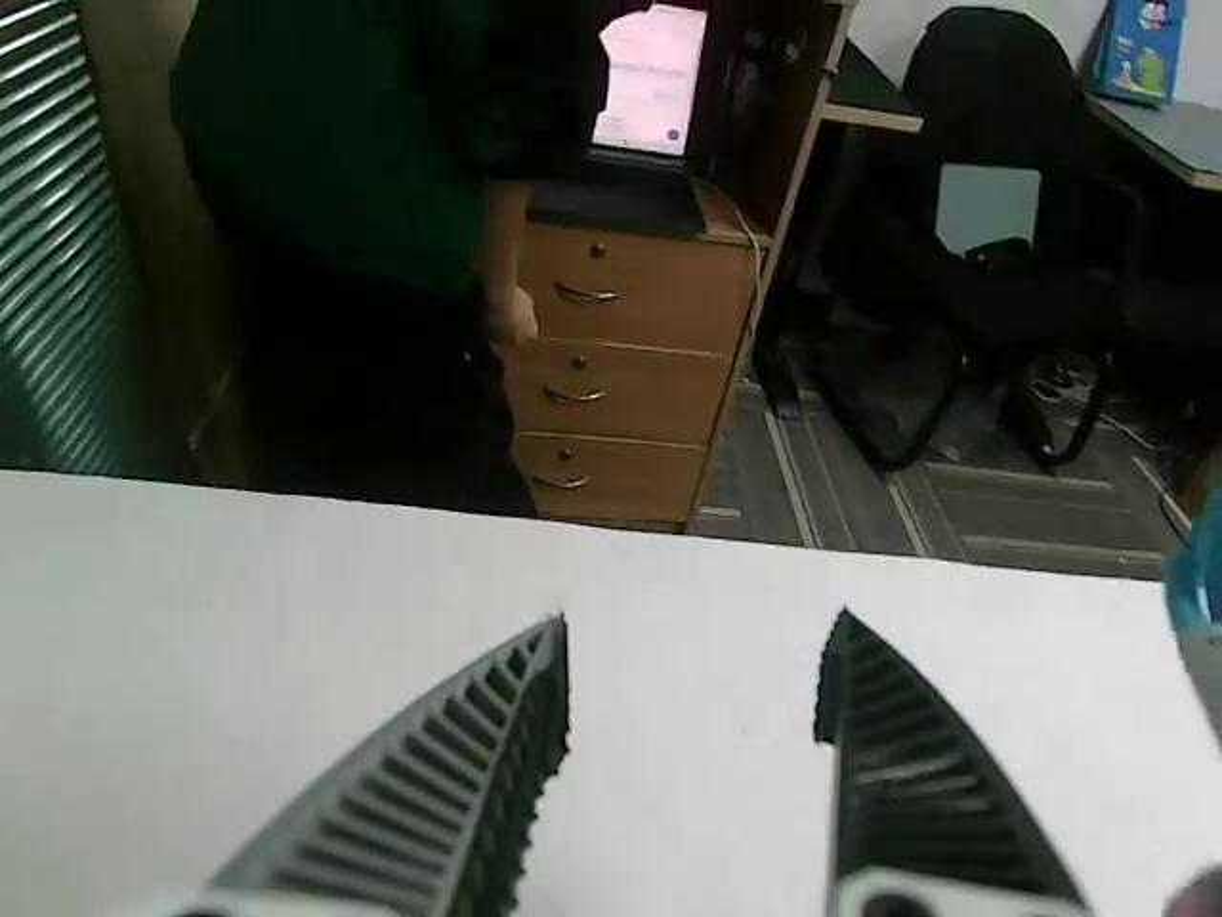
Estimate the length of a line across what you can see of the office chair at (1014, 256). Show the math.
Actual span ≈ 53.5 cm
Endpoints: (838, 217), (1127, 281)
Span in the image = √((1127 − 838)² + (281 − 217)²) = 296 px
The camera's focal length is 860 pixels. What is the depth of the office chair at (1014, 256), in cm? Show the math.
Distance from the camera = focal length × actual span ÷ span in the image = 860 × 53.5 ÷ 296 = 155.4 cm
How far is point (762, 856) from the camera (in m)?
0.414
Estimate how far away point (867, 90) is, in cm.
135.1
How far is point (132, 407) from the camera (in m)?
0.993
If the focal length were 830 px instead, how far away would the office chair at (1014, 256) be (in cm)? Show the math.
Distance from the camera = focal length × actual span ÷ span in the image = 830 × 53.5 ÷ 296 = 150.0 cm
